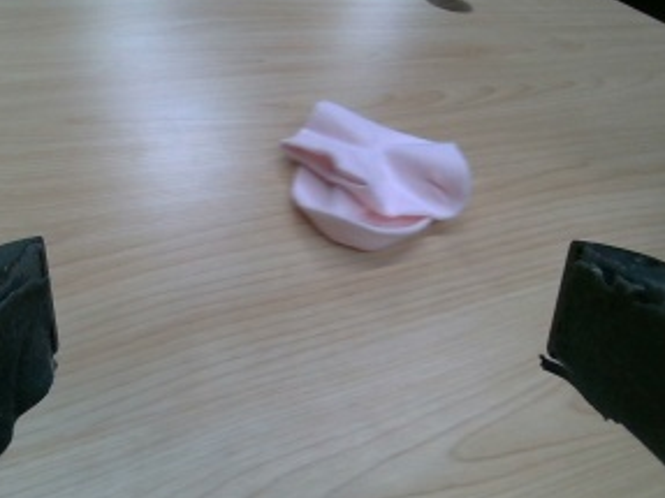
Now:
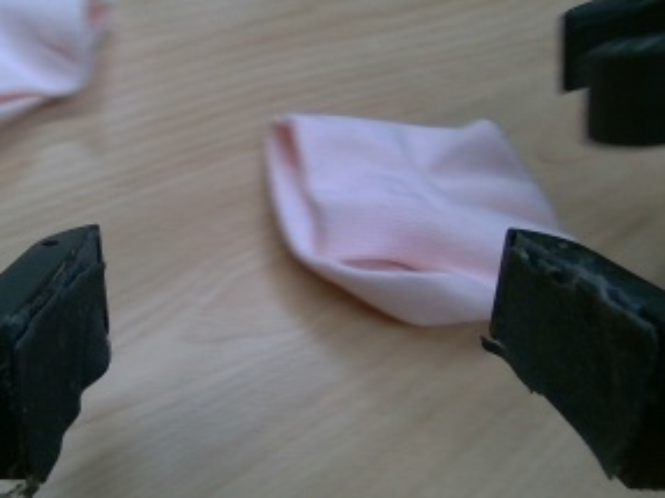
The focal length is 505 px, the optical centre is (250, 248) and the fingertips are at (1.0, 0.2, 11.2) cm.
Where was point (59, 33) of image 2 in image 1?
[443, 176]
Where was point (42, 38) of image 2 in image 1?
[431, 178]
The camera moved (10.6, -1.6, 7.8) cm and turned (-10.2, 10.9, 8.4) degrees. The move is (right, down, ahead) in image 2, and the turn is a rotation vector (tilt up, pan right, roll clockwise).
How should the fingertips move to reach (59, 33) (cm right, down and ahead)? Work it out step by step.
Same point in image 1: (443, 176)
Lens distortion: small
Without the rotation = (443, 176) rotated by (10.2, -10.9, -8.4) degrees = (327, 66)
Disparity in x = 327 - 59 = 268 px
Pixels from centre = 327 - 250 = 77 px
Depth = (focal length * move right - pixels from centre * move ahead) / disparity = (505 * 10.6 - 77 * 7.8) / 268 = (5353 - 600.6) / 268 = 4752.4 / 268 = 17.7 cm
Right of the camera = (x - centre x) * depth / focal length = (59 - 250) * 17.7 / 505 = -6.7 cm
Down from the camera = (y - centre y) * depth / focal length = (33 - 248) * 17.7 / 505 = -7.5 cm
Offset = (right, down, depth) - fingertips = (-6.7, -7.5, 17.7) - (1.0, 0.2, 11.2) = (-7.7, -7.7, 6.5) cm
Would closing now pinch that exact spot? no
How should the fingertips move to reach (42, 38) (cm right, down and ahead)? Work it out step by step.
Same point in image 1: (431, 178)
Lens distortion: small
Without the rotation = (431, 178) rotated by (10.2, -10.9, -8.4) degrees = (316, 70)
Disparity in x = 316 - 42 = 274 px
Pixels from centre = 316 - 250 = 66 px
Depth = (focal length * move right - pixels from centre * move ahead) / disparity = (505 * 10.6 - 66 * 7.8) / 274 = (5353 - 514.8) / 274 = 4838.2 / 274 = 17.7 cm
Right of the camera = (x - centre x) * depth / focal length = (42 - 250) * 17.7 / 505 = -7.3 cm
Down from the camera = (y - centre y) * depth / focal length = (38 - 248) * 17.7 / 505 = -7.4 cm
Offset = (right, down, depth) - fingertips = (-7.3, -7.4, 17.7) - (1.0, 0.2, 11.2) = (-8.3, -7.6, 6.5) cm
Would closing now pinch that exact spot? no
